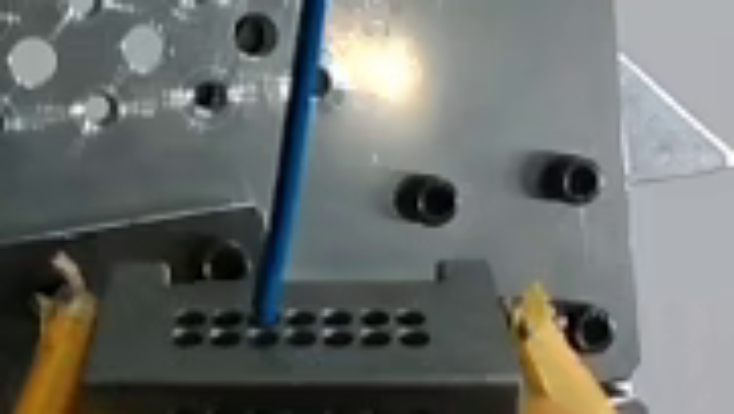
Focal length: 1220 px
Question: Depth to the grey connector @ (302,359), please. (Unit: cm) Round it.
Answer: 12

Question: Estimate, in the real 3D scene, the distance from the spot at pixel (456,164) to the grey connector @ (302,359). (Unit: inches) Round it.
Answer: 5

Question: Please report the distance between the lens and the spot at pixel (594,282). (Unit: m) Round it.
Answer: 0.25

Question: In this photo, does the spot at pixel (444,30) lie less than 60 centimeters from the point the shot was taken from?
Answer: Yes.

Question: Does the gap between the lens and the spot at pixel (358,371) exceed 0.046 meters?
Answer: Yes.

